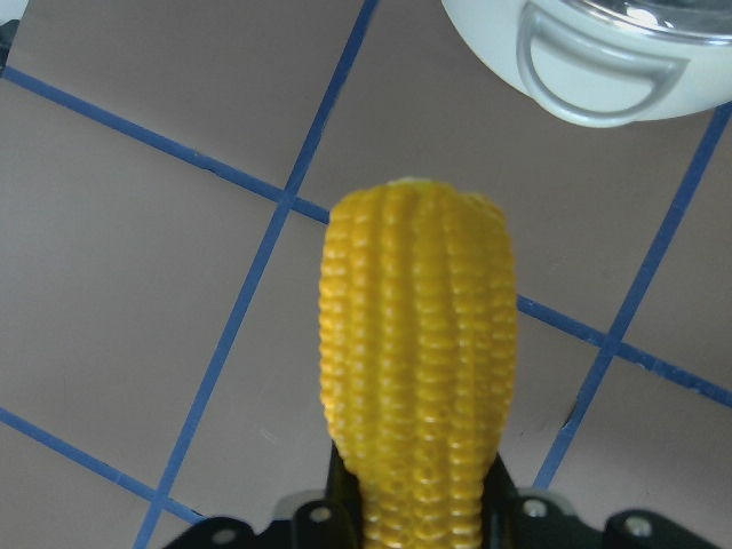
Q: How far away does point x=50, y=30 sit from the point where this was shot?
A: Looks like 38.2 cm.
Q: Tell me the distance between point x=221, y=470 and point x=564, y=199.
A: 30.3 cm
Q: From the camera, how far is point x=85, y=488?
A: It's about 39.2 cm away.
Q: How far does point x=618, y=452 lie from the point of view of this shot?
A: Roughly 34.9 cm.
Q: What is the depth value of point x=564, y=199?
A: It's about 34.6 cm away.
Q: How distant is point x=85, y=488 from point x=50, y=30?
A: Somewhere around 33.8 cm.
Q: Can you tell how far point x=257, y=315 is from the camera?
A: It's roughly 37.2 cm from the lens.
Q: In this picture, how far from the camera is point x=221, y=470?
A: Estimated at 38.0 cm.
